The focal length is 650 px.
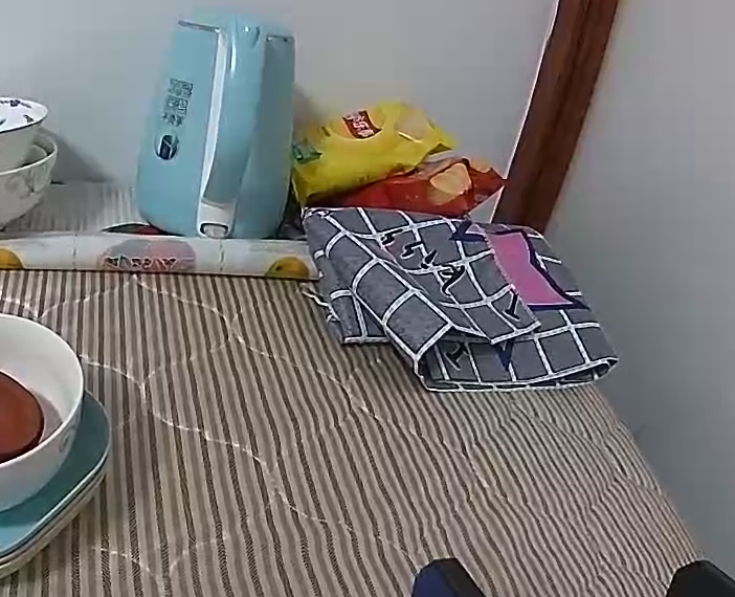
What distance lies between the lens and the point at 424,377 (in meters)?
0.51

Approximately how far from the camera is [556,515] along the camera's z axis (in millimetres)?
434

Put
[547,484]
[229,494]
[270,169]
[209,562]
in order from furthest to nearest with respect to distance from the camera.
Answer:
1. [270,169]
2. [547,484]
3. [229,494]
4. [209,562]

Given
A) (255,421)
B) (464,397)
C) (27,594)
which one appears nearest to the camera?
(27,594)

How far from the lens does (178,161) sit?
1.767 ft

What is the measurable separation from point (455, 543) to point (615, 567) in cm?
13.3

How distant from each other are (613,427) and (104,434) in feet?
1.46

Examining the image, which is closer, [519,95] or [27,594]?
[27,594]

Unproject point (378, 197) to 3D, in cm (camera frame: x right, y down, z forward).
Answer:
(1.4, -10.2, 65.4)

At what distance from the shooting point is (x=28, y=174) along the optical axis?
46.5 centimetres

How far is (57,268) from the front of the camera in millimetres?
486

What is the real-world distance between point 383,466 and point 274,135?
309 millimetres

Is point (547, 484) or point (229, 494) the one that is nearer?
point (229, 494)

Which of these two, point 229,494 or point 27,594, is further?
point 229,494

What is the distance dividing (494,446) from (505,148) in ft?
1.61

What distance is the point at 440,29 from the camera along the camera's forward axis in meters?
0.72

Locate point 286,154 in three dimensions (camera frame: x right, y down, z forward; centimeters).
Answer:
(-7.1, -13.5, 59.3)

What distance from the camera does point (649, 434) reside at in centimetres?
67.5

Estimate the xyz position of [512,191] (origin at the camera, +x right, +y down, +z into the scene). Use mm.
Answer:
(202, -147, 861)

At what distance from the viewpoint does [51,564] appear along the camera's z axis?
10.90 inches

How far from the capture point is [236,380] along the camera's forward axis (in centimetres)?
44.1

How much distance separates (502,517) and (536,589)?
0.06 metres

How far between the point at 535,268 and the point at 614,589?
31.8cm
